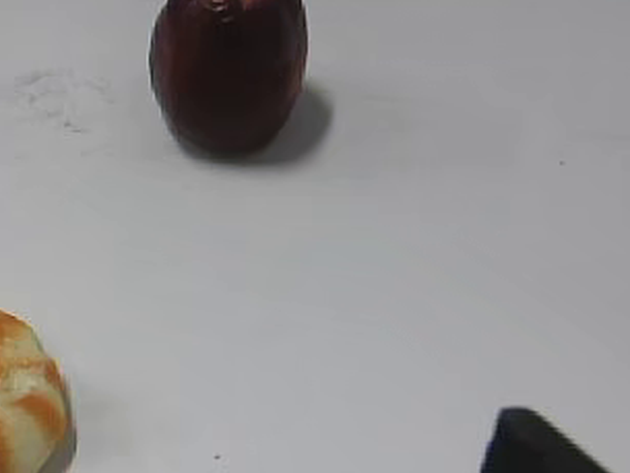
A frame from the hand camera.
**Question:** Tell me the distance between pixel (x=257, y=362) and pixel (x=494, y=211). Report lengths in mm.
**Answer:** Roughly 127 mm.

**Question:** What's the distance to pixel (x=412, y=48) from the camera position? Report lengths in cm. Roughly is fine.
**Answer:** Roughly 51 cm.

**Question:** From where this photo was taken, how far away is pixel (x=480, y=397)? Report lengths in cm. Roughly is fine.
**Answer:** Roughly 38 cm.

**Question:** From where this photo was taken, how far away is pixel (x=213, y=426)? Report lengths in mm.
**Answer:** Roughly 373 mm.

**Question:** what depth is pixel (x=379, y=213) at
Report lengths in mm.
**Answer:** Roughly 443 mm.

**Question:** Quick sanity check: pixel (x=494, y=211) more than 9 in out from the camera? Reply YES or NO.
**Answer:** YES.

